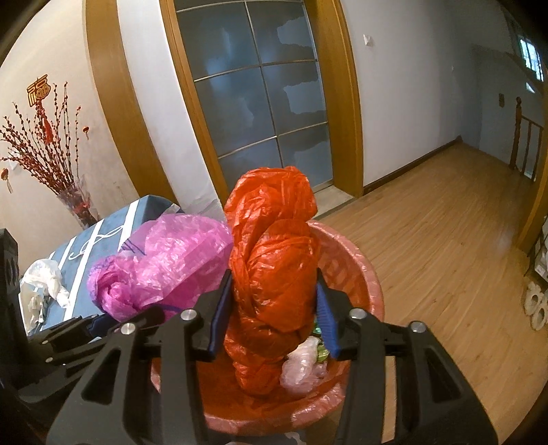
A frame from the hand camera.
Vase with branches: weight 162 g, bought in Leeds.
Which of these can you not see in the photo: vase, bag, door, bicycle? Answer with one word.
Bicycle

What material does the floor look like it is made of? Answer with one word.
Wood

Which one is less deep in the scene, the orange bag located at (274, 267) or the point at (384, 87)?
orange bag located at (274, 267)

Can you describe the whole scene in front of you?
My black gripper is in the foreground, with a crumpled orange bag between its fingers and a round reddish container holding more bags behind it. A shiny pink-purple bag is on the left, near a table with a blue and white striped cover and a vase of branches. Beyond that are white walls, a wood-framed door with dark glass panels, and a wooden floor.

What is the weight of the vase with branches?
162 g

